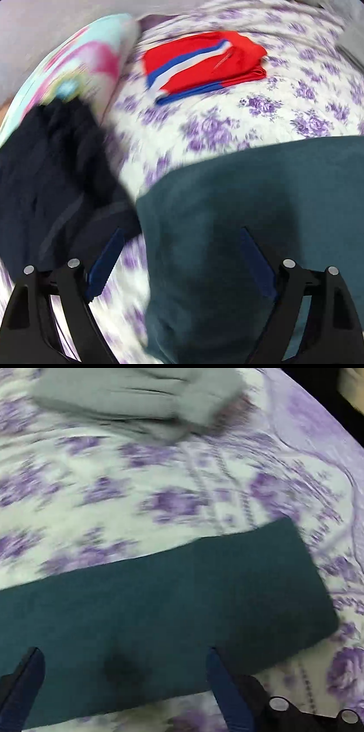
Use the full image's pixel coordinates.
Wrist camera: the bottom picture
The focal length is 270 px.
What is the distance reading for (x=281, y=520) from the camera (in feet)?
0.778

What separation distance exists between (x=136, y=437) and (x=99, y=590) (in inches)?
7.98

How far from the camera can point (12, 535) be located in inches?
8.68

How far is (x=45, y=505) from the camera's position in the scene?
0.243 metres

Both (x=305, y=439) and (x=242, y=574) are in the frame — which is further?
(x=305, y=439)

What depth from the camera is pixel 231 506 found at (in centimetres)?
24.8

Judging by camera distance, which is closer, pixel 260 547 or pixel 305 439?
pixel 260 547

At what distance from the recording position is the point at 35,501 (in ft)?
0.805

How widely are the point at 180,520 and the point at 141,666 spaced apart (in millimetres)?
128

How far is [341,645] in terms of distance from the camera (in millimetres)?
178

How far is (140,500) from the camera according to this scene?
247 millimetres

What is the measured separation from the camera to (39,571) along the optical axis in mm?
200

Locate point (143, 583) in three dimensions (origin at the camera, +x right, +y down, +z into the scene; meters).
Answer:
(-0.028, 0.025, 0.194)

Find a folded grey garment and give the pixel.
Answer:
(138, 381)

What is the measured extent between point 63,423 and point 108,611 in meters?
0.272

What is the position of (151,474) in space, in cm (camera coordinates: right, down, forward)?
(-2.9, -7.8, 26.7)

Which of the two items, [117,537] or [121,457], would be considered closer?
[117,537]

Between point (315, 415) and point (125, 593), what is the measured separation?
0.323 metres
